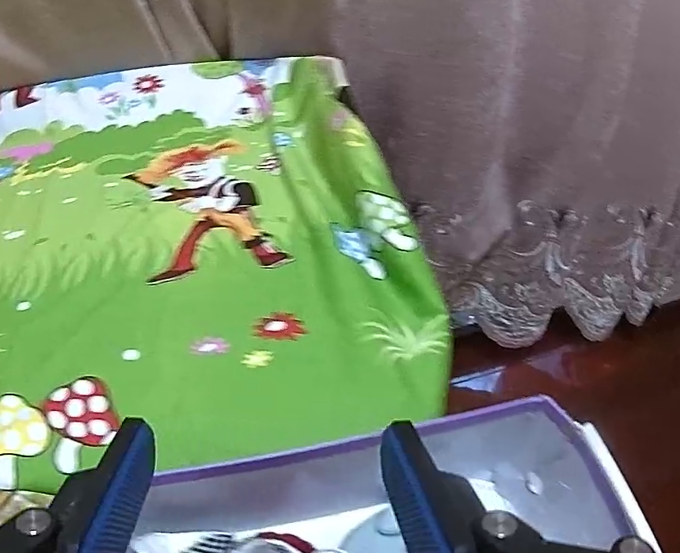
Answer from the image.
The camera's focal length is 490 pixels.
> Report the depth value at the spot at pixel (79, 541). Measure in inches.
2.5 in
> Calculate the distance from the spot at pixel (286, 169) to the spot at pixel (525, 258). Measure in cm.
58.9 cm
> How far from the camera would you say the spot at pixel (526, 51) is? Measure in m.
0.641 m
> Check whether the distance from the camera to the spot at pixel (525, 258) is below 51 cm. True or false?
false
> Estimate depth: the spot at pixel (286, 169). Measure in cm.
50.5 cm
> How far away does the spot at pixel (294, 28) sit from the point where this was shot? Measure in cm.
65.4 cm
